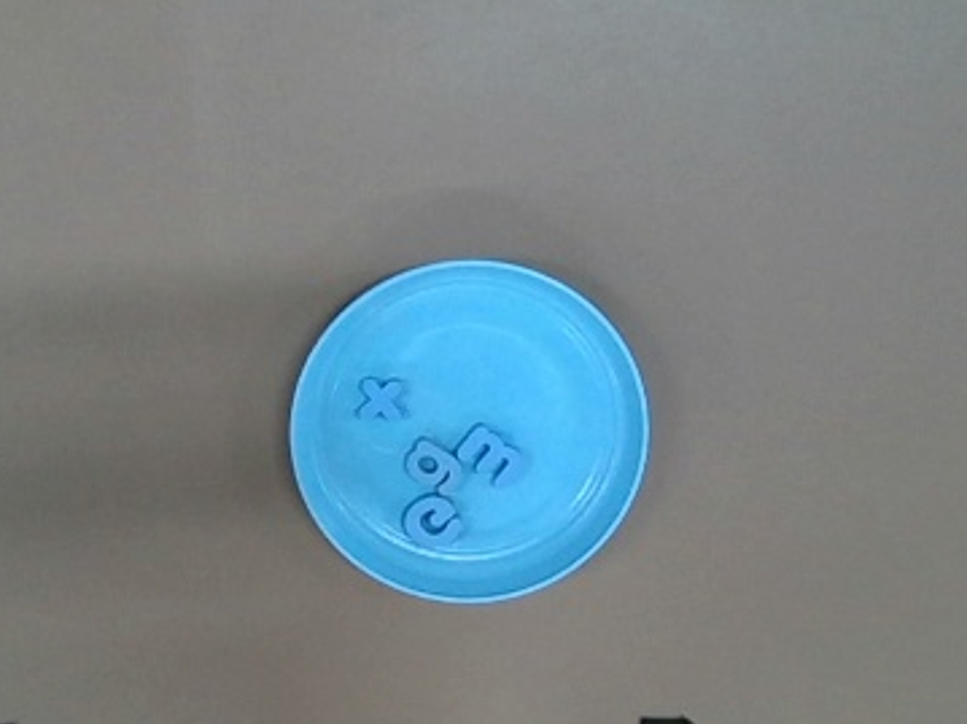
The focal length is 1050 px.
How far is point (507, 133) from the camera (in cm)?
56.2
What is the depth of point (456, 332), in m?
0.584
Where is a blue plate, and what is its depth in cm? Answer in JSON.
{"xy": [467, 407], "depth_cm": 59.4}
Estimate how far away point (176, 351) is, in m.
0.592
